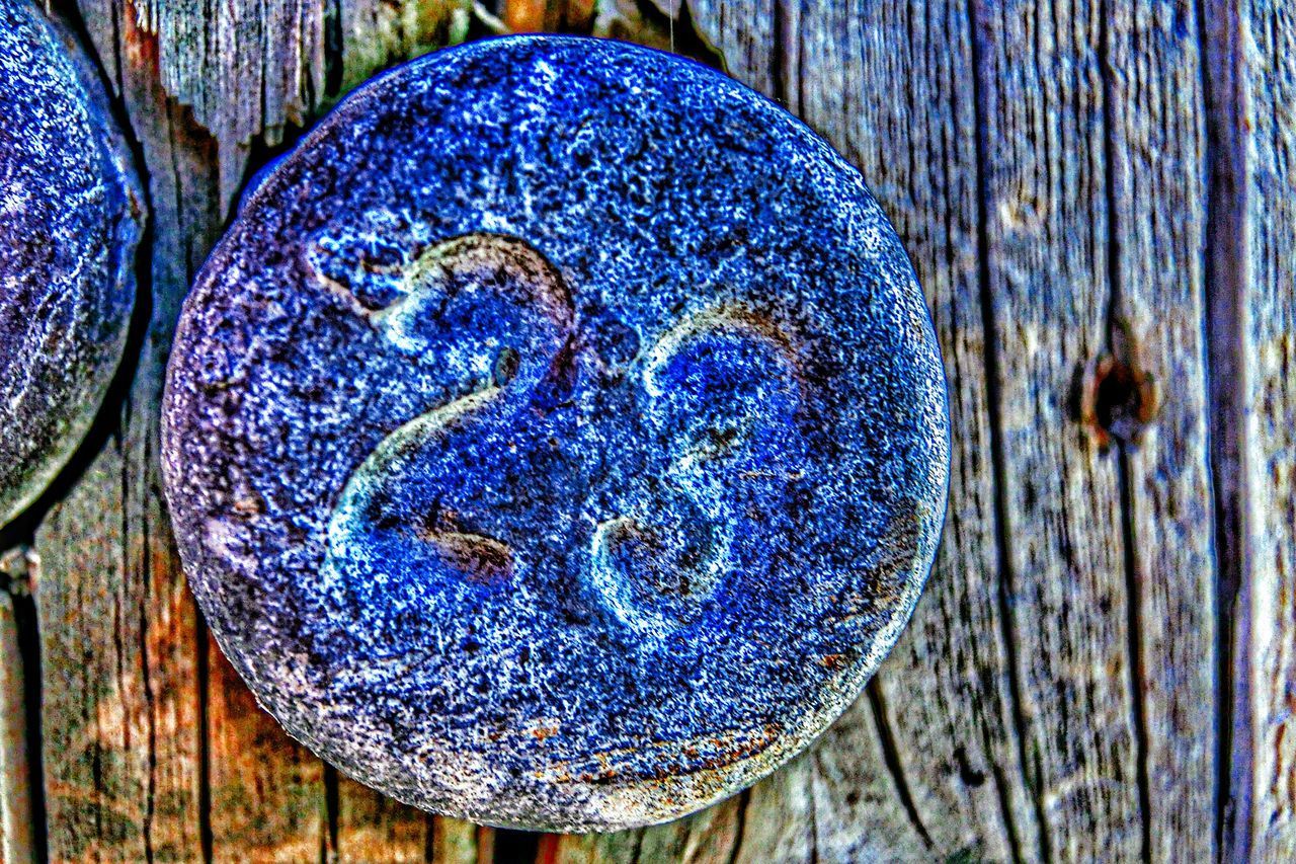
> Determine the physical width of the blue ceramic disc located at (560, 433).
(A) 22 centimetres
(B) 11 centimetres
(B)
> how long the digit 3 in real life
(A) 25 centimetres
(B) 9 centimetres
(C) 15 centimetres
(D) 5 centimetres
(D)
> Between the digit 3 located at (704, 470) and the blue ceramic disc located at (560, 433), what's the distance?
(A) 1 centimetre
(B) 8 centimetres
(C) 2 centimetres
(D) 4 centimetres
(C)
